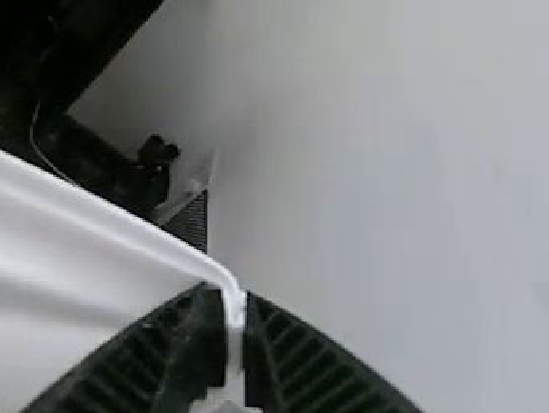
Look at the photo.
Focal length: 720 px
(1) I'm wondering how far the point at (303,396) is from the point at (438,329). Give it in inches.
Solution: Approximately 24.3 inches.
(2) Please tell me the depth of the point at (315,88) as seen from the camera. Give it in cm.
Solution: Its depth is about 102.5 centimeters.
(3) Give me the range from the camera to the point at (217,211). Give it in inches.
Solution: Around 44.8 inches.
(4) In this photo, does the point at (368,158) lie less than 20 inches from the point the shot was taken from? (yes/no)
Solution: no
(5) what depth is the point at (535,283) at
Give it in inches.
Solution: Estimated at 24.7 inches.
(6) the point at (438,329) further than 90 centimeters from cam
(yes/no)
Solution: no
